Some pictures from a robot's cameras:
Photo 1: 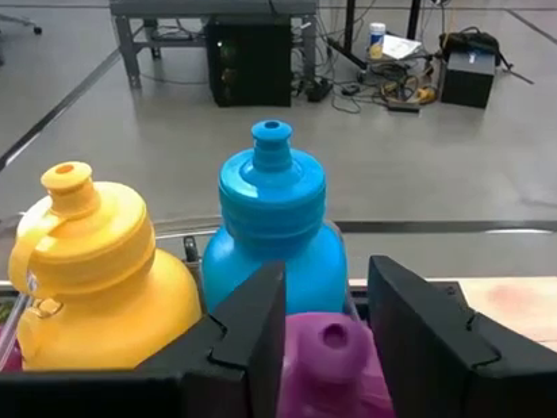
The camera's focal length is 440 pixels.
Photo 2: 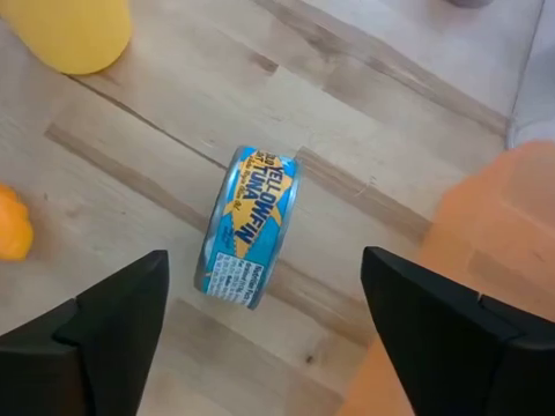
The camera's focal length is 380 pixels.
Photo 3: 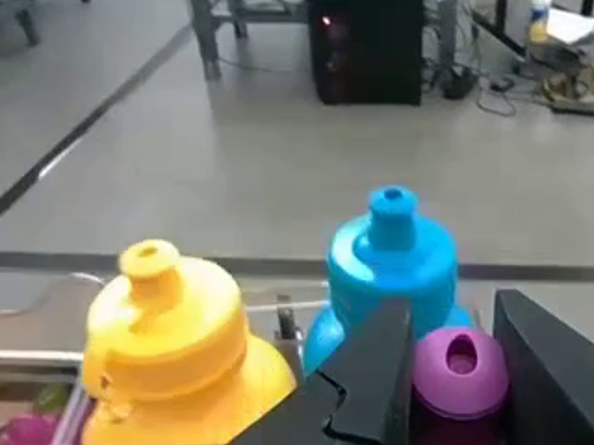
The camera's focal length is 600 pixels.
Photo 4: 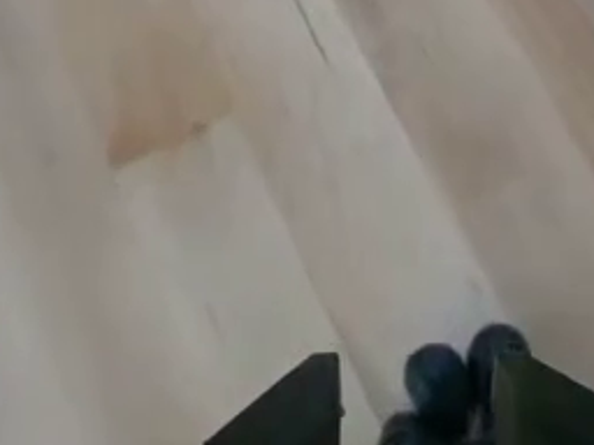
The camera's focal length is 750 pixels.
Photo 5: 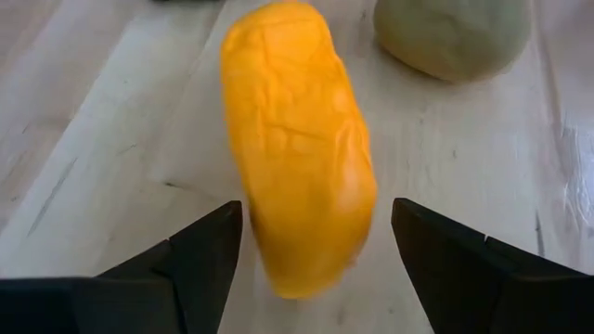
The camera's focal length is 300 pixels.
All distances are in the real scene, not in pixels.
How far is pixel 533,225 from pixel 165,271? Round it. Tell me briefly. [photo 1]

Straight line: 6 feet.

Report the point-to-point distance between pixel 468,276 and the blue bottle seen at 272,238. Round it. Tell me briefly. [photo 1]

5 feet or so.

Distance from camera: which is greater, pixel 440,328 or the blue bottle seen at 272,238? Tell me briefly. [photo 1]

The blue bottle seen at 272,238, I'd say.

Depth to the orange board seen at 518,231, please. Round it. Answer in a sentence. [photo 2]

The orange board seen at 518,231 sits about 1 foot away.

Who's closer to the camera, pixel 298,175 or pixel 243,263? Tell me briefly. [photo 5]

Pixel 298,175, by the look of it.

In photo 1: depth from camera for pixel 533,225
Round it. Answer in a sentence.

The depth is 6 feet.

